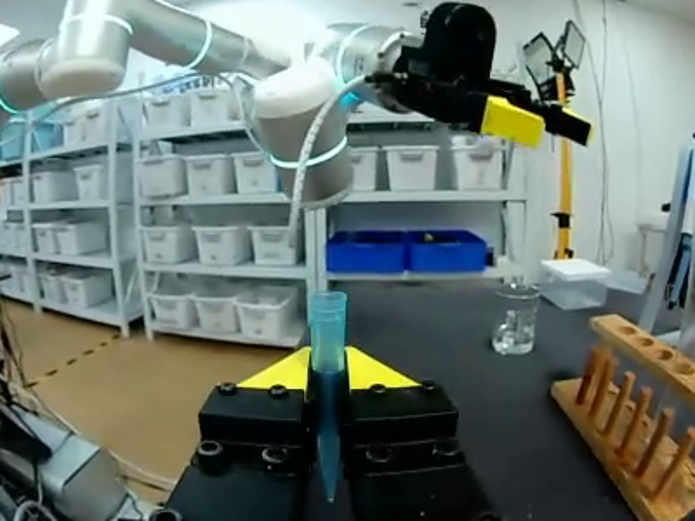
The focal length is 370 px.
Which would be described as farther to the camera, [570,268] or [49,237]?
[49,237]

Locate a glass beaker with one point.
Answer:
(516,316)

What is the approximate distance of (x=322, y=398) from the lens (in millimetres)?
110

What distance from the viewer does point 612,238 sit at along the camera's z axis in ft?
7.258

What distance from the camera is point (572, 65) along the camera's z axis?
1.474m

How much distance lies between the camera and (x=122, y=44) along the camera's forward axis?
377 millimetres

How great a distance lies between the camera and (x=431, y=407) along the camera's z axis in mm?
86

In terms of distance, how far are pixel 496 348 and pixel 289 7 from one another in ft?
8.867

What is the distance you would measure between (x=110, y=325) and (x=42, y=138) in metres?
1.789

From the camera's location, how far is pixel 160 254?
2076mm

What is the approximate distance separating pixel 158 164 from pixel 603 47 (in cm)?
330.8

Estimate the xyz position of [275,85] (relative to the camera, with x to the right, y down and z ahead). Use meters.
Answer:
(-0.080, -0.193, 0.370)

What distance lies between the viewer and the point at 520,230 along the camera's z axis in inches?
88.16

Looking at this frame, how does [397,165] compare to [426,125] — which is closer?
[397,165]

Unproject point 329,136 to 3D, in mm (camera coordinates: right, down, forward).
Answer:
(-20, -141, 400)

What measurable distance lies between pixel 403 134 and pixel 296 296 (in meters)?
1.214

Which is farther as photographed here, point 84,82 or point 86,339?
point 86,339

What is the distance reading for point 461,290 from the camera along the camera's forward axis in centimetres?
75.2
